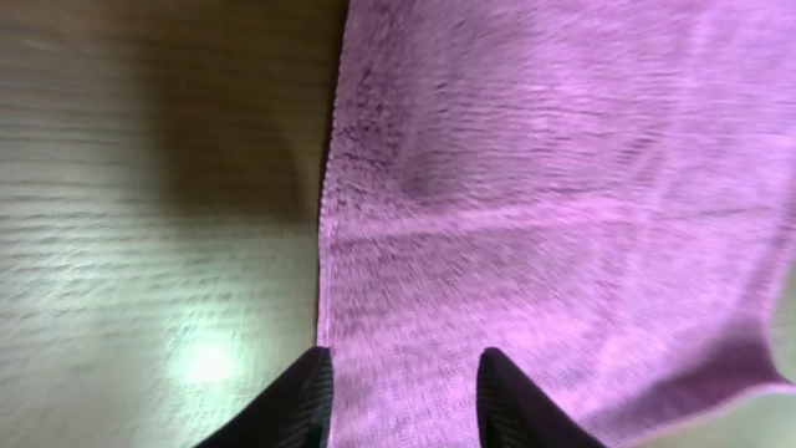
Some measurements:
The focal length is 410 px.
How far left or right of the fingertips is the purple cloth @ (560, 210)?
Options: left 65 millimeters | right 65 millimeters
right 65 millimeters
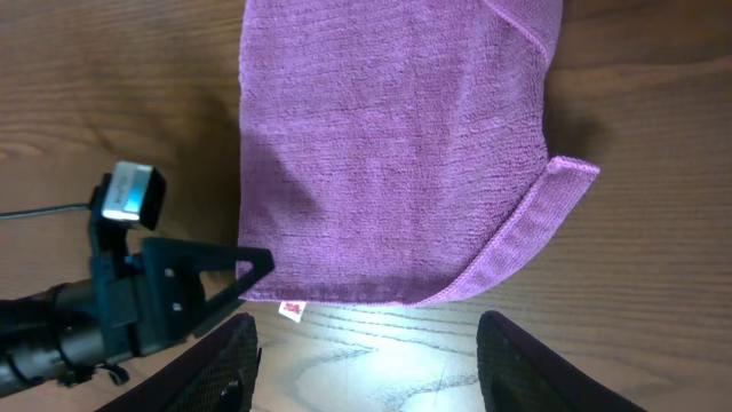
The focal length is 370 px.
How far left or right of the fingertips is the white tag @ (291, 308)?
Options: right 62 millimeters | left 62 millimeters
left 62 millimeters
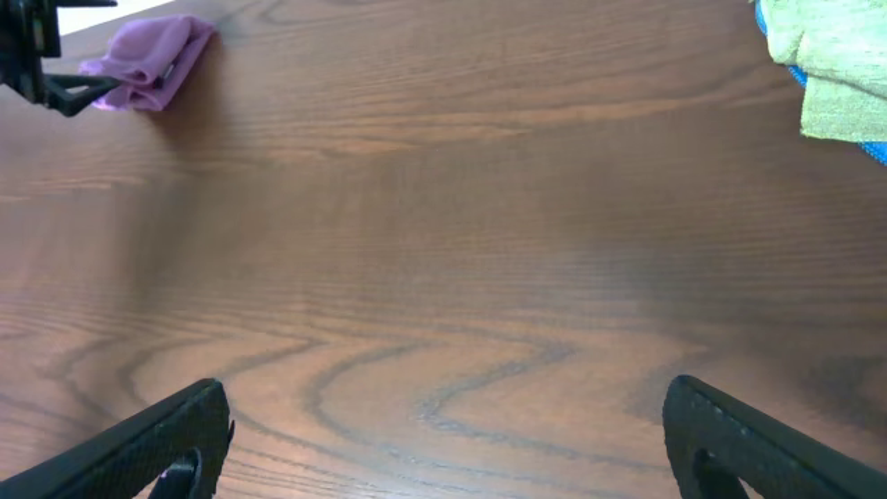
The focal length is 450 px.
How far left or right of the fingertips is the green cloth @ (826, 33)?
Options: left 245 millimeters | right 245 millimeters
right 245 millimeters
